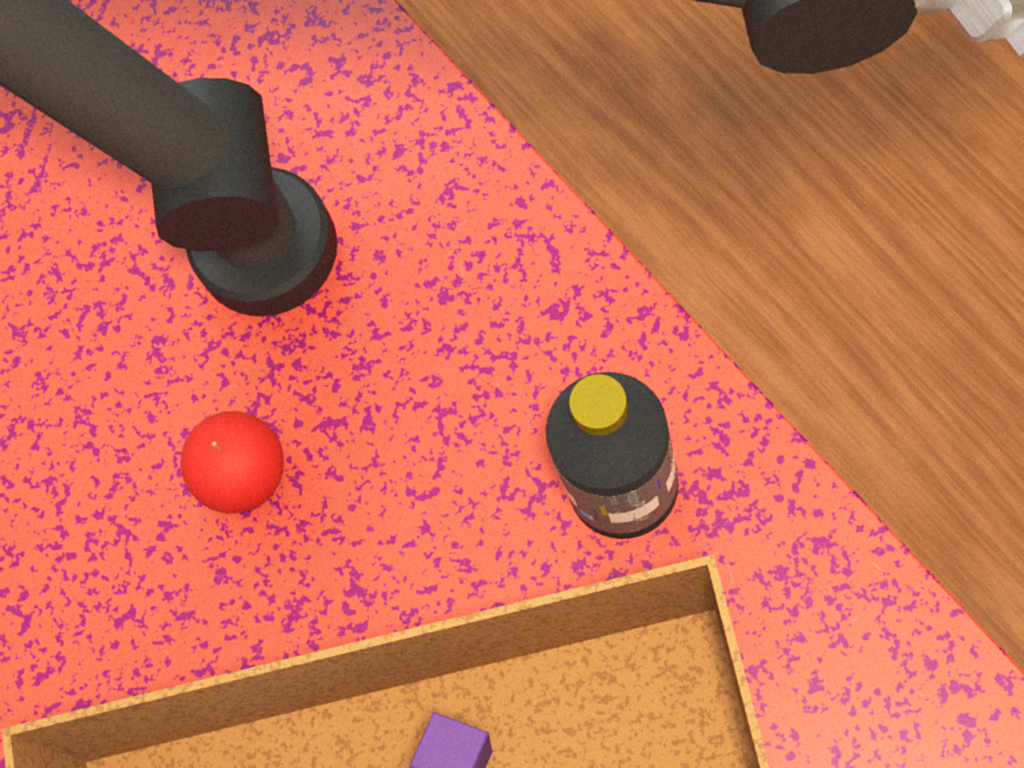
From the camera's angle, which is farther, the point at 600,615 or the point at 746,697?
the point at 600,615

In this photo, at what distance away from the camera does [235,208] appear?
3.472 feet

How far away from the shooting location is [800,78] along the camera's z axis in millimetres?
1947

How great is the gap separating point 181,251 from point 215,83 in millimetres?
180

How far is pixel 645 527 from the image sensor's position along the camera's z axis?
1099 millimetres

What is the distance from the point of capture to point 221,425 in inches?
43.89

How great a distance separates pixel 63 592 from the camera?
1153mm

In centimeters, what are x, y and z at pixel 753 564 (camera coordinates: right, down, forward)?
(14.4, 10.8, 109.9)

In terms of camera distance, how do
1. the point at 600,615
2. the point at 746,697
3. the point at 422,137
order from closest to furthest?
the point at 746,697 < the point at 600,615 < the point at 422,137

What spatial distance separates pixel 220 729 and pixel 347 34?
1.558 ft

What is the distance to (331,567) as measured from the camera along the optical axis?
1.134 meters

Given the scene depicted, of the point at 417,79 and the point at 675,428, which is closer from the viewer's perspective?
the point at 675,428

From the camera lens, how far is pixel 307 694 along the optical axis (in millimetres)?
1069

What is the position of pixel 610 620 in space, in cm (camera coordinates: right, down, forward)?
(5.7, 13.6, 105.7)

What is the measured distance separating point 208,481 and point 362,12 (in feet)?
1.172

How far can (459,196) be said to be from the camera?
120.4 centimetres

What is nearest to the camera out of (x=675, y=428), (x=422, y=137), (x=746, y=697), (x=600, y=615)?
(x=746, y=697)

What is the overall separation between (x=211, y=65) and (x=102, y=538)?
0.336 meters

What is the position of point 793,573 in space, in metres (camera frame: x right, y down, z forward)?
(0.168, 0.113, 1.093)

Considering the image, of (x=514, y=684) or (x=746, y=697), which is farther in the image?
(x=514, y=684)

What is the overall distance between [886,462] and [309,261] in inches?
32.33

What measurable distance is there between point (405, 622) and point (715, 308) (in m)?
0.838

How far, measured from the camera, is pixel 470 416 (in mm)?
1154
